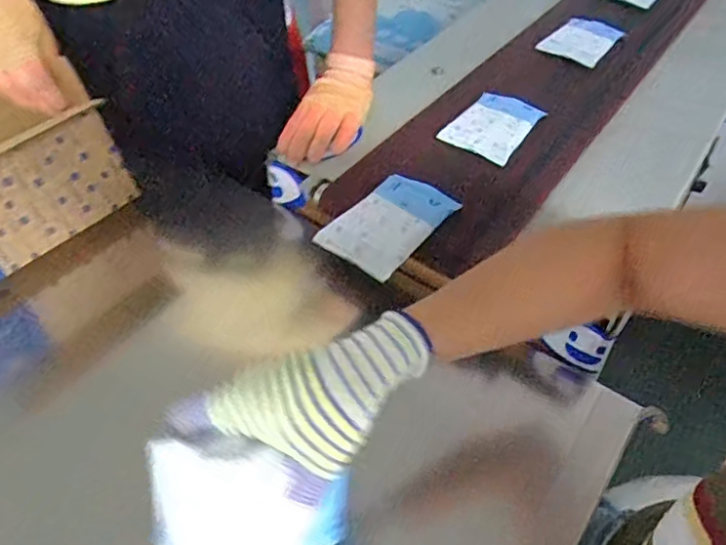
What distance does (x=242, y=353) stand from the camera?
1.076 m

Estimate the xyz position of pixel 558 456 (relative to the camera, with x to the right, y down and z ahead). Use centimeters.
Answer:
(21.8, 20.5, 63.0)

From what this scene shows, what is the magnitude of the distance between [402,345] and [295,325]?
68.2 centimetres

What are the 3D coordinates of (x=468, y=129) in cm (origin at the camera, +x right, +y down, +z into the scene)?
(12.8, -17.2, 69.0)

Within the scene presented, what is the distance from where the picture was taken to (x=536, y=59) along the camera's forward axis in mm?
864

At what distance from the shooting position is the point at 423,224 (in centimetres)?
58.0

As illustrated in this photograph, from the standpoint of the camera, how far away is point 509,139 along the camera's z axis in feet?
2.262

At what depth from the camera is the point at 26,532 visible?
1.393 metres

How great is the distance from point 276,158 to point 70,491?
1.163m

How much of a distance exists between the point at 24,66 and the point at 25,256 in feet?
0.652

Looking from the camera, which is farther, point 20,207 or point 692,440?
point 20,207

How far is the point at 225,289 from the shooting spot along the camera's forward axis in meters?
0.989

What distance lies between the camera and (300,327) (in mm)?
1025

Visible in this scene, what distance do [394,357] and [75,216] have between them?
473mm

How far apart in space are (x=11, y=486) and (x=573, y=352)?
4.301 feet

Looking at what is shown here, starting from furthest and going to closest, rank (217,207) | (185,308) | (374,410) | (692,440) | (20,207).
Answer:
(185,308)
(217,207)
(20,207)
(692,440)
(374,410)

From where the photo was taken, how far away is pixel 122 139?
2.611ft

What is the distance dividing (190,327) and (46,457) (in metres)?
0.638

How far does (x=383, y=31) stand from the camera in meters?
1.337

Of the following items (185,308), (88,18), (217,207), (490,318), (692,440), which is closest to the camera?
(490,318)

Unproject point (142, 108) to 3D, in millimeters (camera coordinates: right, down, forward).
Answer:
(-278, -208, 760)

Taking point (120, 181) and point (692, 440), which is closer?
point (692, 440)

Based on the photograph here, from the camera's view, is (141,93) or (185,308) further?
(185,308)
